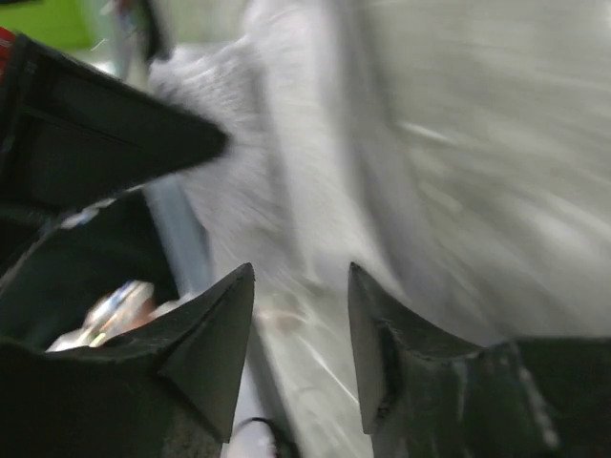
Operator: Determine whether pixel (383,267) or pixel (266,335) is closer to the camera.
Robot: Pixel (383,267)
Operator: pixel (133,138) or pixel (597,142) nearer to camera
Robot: Pixel (597,142)
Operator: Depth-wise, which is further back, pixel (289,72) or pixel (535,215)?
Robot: Pixel (289,72)
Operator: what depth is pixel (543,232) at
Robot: ~8.9 cm
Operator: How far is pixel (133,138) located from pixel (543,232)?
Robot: ~16.2 cm
